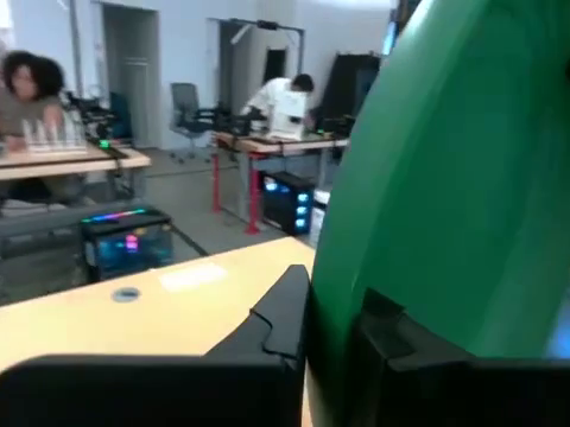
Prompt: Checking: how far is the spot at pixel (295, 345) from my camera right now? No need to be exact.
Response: 0.06 meters.

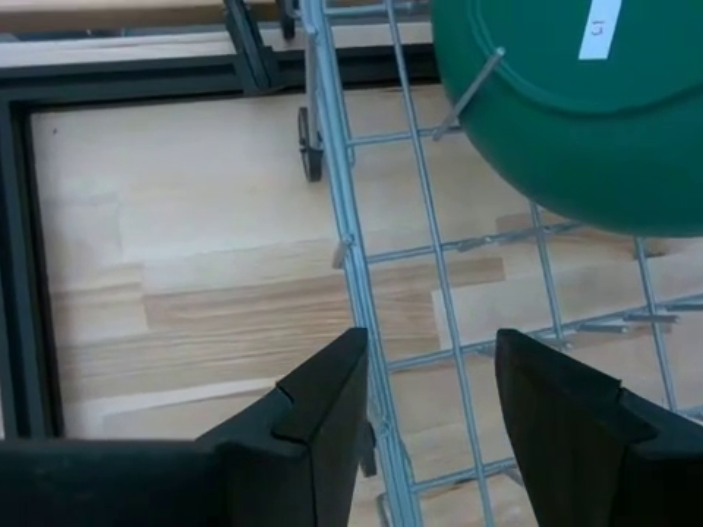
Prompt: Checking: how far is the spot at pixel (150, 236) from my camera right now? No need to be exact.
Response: 0.29 meters.

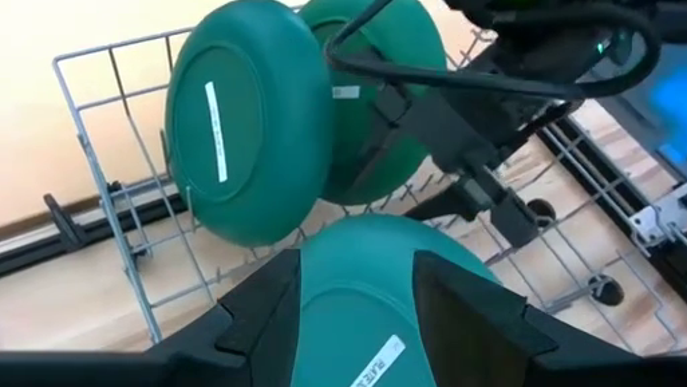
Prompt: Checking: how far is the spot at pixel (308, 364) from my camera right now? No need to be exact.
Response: 0.35 meters.

